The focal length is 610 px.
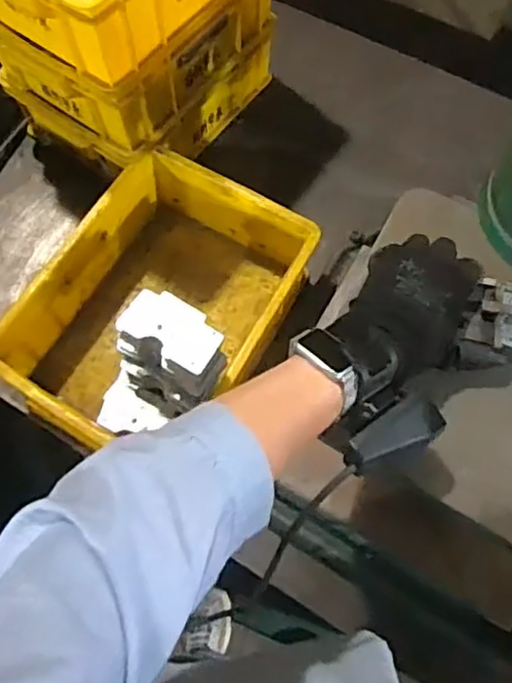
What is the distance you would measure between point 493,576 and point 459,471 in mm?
243

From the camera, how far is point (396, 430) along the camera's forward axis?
0.44 metres

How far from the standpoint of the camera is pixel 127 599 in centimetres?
31.1

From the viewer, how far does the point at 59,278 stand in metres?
0.73

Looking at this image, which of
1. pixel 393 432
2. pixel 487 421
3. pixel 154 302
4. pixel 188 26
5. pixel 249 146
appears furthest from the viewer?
pixel 249 146

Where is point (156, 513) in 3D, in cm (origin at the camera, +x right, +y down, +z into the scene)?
(-5.0, 8.2, 33.4)

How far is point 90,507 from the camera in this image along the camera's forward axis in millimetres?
332

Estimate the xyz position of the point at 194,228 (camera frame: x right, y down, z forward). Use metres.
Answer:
(-0.087, -0.164, 0.854)

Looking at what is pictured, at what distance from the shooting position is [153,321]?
0.59 m

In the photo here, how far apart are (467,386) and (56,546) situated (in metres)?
0.33

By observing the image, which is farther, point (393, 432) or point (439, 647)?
point (439, 647)

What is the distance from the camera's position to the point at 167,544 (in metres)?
0.33

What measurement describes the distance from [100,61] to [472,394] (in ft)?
1.59

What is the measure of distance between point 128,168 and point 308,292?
28.9cm

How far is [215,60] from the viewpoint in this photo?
0.78m

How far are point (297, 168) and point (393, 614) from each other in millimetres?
545

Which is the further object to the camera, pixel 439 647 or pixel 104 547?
pixel 439 647

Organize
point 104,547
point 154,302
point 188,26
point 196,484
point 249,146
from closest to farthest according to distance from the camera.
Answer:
point 104,547 → point 196,484 → point 154,302 → point 188,26 → point 249,146

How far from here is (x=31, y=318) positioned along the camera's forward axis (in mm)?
724

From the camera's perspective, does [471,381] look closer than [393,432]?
No

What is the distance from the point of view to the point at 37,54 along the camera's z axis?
26.57 inches

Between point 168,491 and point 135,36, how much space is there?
1.606 feet

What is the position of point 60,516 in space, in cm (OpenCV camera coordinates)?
(-9.8, 8.3, 33.1)
